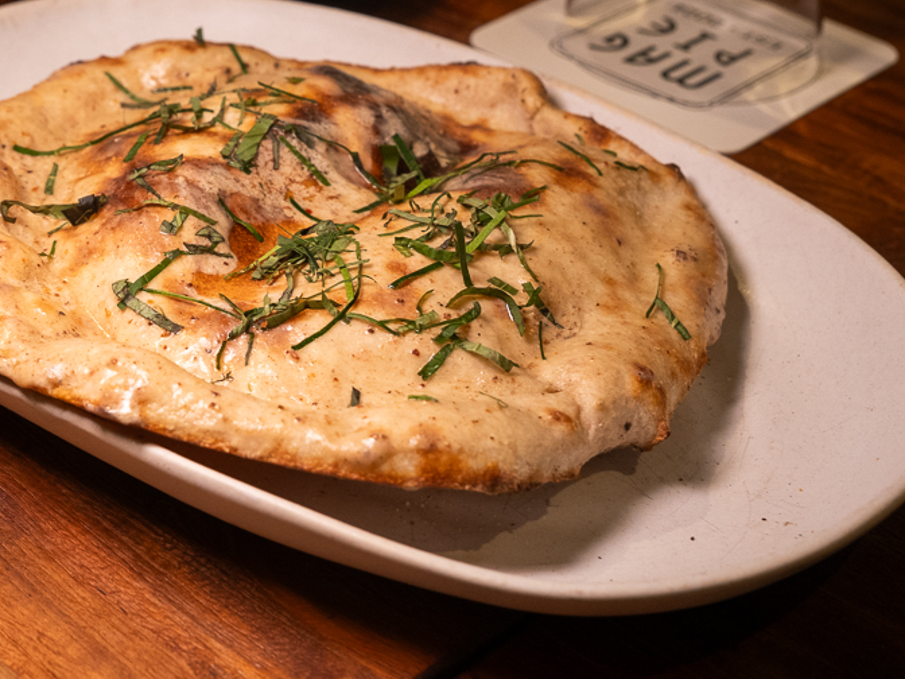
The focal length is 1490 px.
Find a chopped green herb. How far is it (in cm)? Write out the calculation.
Position in the image: (58, 210)
Opposite edges: (0, 210), (105, 204)
Apparent size = √((105 − 0)² + (210 − 204)²) = 105 px
Actual size ≈ 2.7 cm
Distance from the camera = focal length × actual size ÷ apparent size = 1490 × 2.7 ÷ 105 = 38.3 cm
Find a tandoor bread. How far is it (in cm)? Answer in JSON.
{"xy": [327, 262], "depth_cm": 37.1}
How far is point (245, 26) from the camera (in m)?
0.528
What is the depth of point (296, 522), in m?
0.316
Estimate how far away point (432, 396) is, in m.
0.341
